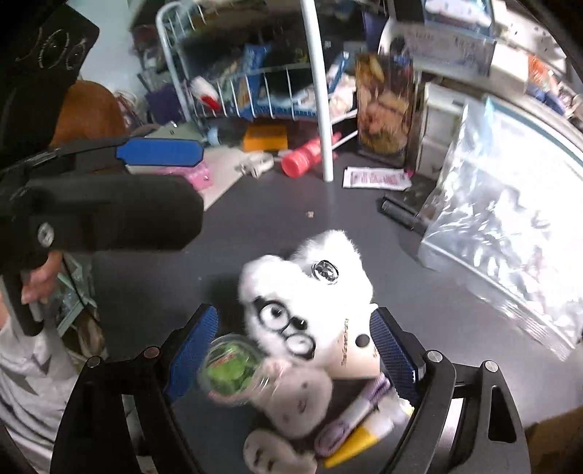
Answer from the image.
Which of these is closer to the viewer: point x=366, y=82 or point x=432, y=331?
Answer:
point x=432, y=331
How do point x=115, y=155 and point x=279, y=197 compare, which is closer to the camera?
Answer:
point x=115, y=155
From the camera, how far is point x=237, y=331? A rough figure will do. Write numbers in words.
Answer:
sixteen centimetres
Would you say point x=454, y=321 is behind point x=418, y=352, depth-wise, from the camera's view? Write 1 for yes and 0 for no.
Answer:
1
Between point x=454, y=321 and point x=279, y=197, what's the distance? A rough figure will do. Write numbers in words.
Answer:
twenty-two centimetres
So how far is point x=432, y=331 from point x=237, y=331? A rough figure will do. Write numbers in words.
Answer:
fifteen centimetres
Let me check the distance from point x=115, y=155 to point x=366, y=82. A rough figure will do. Write numbers in words.
Answer:
twenty-eight centimetres
